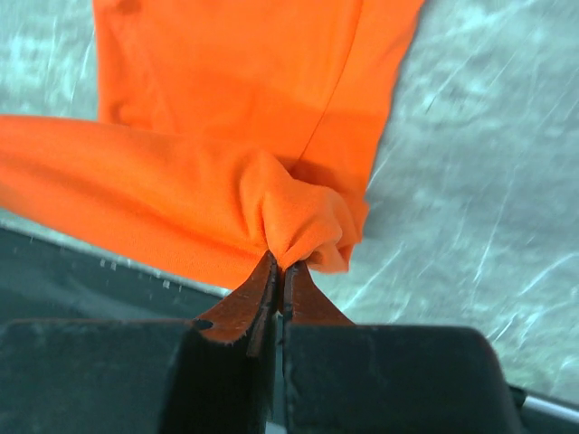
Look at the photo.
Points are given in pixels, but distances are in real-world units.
The spot at (501, 111) lies at a distance from the spot at (475, 44) of about 2in.
Of the spot at (501, 111) and the spot at (17, 295), the one sitting further away is the spot at (17, 295).
When the spot at (305, 227) and the spot at (63, 313) are compared by distance to the camera, the closer is the spot at (305, 227).
Along the depth axis, the spot at (127, 135) lies beyond the spot at (302, 298) by 2in.
A straight line from the spot at (302, 298) to the spot at (127, 135) would be 4in long.
